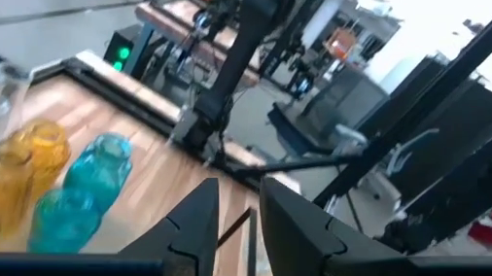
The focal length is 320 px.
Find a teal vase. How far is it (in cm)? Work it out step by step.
Location: (99, 170)
Endpoints: (81, 153), (125, 183)
Size in pixels = sqrt((125 - 81)^2 + (183 - 153)^2) = 53 px
Physical size ≈ 6.3 cm
Depth = focal length * physical size / size in pixels = 320 * 6.3 / 53 = 38.0 cm
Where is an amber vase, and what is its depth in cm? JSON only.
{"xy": [4, 169], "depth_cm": 31.0}
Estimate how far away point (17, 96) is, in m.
0.423
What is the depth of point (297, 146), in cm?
247.4
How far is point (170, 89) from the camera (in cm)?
257.4
